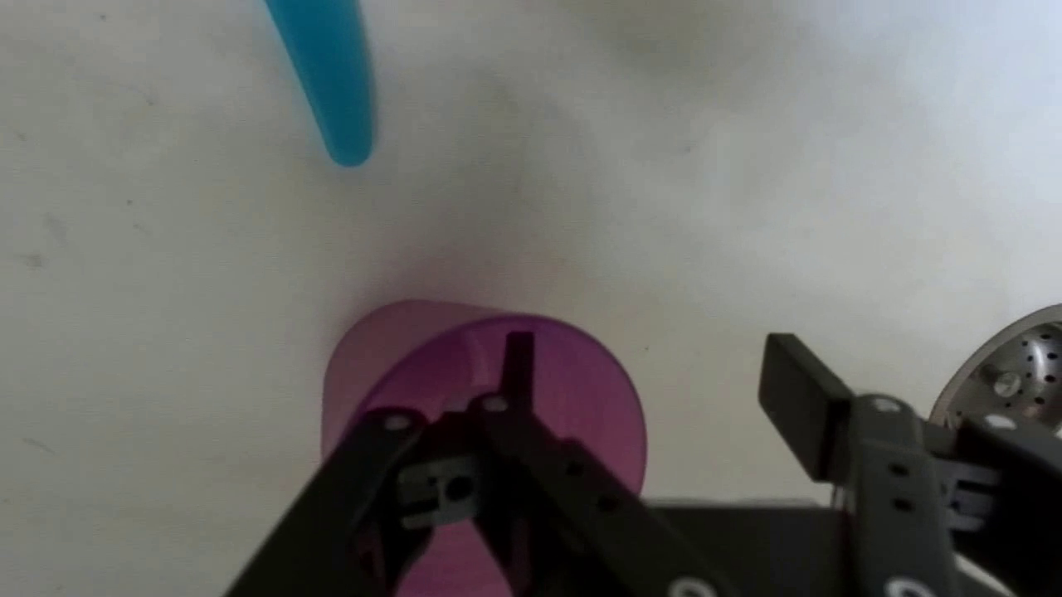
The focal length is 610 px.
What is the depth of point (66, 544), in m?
0.211
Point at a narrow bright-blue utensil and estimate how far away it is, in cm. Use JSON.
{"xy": [334, 79], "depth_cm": 16.0}
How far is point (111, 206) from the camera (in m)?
0.164
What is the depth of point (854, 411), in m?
0.122
